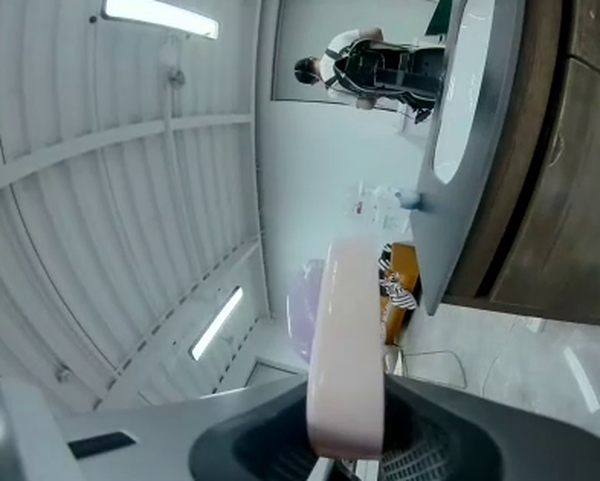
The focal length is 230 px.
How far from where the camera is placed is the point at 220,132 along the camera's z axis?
9.590 ft

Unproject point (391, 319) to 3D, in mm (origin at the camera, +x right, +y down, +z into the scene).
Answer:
(1370, 1219, 3177)

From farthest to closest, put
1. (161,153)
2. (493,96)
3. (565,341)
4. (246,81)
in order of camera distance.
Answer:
(246,81)
(161,153)
(565,341)
(493,96)

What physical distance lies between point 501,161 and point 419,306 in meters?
3.13

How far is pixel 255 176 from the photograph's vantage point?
3548mm

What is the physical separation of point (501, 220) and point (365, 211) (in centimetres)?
285.0

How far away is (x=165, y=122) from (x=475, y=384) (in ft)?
10.36

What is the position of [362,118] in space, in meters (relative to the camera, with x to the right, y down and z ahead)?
(0.757, -1.626, 2.790)

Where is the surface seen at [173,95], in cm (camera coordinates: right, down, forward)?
(-131.9, -144.3, 209.7)

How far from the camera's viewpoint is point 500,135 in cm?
19.5

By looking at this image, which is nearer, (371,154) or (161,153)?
(161,153)

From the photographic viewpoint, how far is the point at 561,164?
0.561 feet

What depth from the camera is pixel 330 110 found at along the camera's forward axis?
290.3 cm

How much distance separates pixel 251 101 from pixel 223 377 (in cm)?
448.3

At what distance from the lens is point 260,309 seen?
4.99 m

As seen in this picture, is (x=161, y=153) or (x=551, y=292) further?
(x=161, y=153)

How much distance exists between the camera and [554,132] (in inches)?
6.44

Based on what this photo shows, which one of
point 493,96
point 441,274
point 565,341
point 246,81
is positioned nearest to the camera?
point 493,96

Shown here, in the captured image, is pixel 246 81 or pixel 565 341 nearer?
pixel 565 341

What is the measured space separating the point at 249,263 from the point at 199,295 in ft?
4.84

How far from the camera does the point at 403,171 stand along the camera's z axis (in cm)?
287.8

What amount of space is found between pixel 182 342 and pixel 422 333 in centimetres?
306.3

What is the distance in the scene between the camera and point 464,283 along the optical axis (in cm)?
28.4
